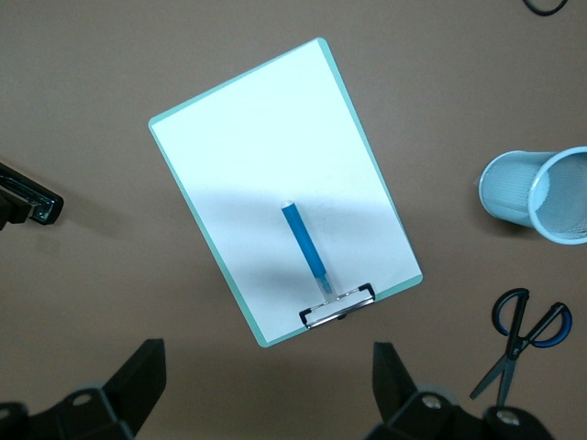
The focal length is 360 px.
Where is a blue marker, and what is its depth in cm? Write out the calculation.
Position in the image: (290, 211)
Edges: (285, 201), (333, 299)
Apparent size = √((333 - 285)² + (299 - 201)²) = 109 px
True size ≈ 13.4 cm
Distance = focal length · true size / apparent size = 360 · 13.4 / 109 = 44.3 cm
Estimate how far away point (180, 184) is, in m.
0.420
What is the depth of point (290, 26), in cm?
39.0
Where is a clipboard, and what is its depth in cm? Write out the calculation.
Position in the image: (273, 137)
Edges: (205, 238), (374, 157)
Apparent size = √((374 - 205)² + (238 - 157)²) = 187 px
True size ≈ 22.2 cm
Distance = focal length · true size / apparent size = 360 · 22.2 / 187 = 42.7 cm
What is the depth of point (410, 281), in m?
0.434
